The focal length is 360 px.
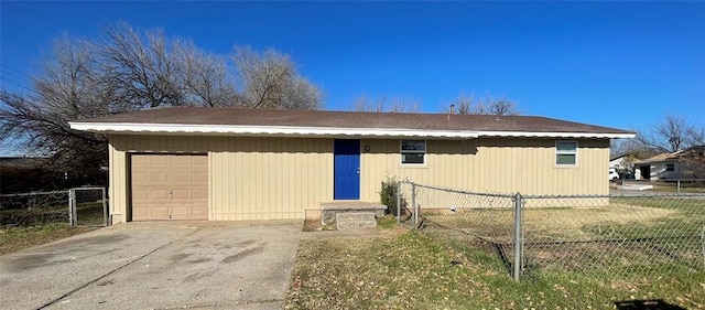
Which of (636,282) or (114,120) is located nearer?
(636,282)

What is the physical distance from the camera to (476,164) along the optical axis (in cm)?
1118

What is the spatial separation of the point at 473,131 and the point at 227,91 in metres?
17.2

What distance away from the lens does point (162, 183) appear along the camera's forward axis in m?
9.80

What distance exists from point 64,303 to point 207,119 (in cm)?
666

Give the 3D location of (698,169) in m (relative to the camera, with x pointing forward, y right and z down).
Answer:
(30.23, 29.26, 1.21)

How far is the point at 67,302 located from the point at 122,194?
6248 mm

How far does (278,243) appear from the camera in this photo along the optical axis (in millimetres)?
6844

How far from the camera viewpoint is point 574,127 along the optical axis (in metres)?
11.9

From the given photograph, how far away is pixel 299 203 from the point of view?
10.3 m

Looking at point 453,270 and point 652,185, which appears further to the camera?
point 652,185

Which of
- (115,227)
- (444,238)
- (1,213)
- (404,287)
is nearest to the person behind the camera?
(404,287)

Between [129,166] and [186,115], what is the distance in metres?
2.12

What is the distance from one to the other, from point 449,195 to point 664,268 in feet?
21.6

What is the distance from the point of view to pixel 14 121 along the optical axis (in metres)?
15.0

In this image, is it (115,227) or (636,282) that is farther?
(115,227)

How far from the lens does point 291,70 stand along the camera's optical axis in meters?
25.8

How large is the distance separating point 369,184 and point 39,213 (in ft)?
29.2

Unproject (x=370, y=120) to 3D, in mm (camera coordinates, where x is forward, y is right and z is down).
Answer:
(11273, 572, -1075)

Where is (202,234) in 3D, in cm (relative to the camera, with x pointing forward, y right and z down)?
(782, -329, 173)

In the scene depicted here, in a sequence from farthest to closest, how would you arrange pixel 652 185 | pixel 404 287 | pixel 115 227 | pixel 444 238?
1. pixel 652 185
2. pixel 115 227
3. pixel 444 238
4. pixel 404 287

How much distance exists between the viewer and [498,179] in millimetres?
11297

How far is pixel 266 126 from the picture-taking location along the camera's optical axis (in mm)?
9523
